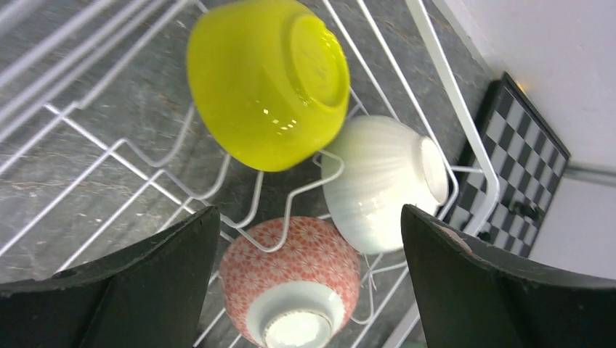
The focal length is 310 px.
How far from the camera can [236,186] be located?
27.5 centimetres

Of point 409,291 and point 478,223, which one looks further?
point 409,291

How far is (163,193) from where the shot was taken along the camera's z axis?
0.798 ft

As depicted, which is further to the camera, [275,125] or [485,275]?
[275,125]

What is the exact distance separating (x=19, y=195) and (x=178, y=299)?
0.569ft

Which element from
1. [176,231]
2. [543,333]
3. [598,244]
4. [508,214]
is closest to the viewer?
[543,333]

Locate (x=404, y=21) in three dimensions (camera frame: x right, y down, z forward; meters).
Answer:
(0.099, -0.166, 0.337)

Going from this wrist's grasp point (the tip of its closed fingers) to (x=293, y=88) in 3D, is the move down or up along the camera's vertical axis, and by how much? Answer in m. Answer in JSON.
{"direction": "up", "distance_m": 0.065}

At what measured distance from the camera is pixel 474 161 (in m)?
0.43

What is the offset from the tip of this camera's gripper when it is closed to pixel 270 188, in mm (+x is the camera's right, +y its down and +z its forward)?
(-38, -6, 143)

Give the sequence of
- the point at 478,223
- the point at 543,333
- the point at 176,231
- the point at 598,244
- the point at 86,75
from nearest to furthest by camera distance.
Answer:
the point at 543,333 < the point at 176,231 < the point at 86,75 < the point at 478,223 < the point at 598,244

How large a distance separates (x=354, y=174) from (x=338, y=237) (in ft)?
0.17

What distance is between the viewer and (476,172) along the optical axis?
0.43 meters

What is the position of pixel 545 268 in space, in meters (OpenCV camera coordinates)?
(0.058, 0.023, 0.078)

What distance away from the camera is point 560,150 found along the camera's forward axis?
568 mm

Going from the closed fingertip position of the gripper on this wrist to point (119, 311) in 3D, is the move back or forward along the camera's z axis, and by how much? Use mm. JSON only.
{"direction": "back", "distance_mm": 77}

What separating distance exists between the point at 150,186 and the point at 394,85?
263mm

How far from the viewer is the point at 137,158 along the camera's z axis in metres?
0.23

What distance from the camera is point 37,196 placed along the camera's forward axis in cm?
20.2

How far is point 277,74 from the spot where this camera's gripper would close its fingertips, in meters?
0.07

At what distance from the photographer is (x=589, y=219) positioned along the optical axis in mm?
578

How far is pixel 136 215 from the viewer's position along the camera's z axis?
23.6 centimetres

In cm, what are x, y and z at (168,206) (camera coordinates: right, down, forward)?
(-11.4, 2.5, 24.7)

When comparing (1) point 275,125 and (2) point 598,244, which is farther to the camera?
(2) point 598,244

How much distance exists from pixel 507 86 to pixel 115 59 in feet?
1.52

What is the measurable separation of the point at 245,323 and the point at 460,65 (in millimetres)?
388

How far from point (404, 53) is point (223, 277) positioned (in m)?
0.29
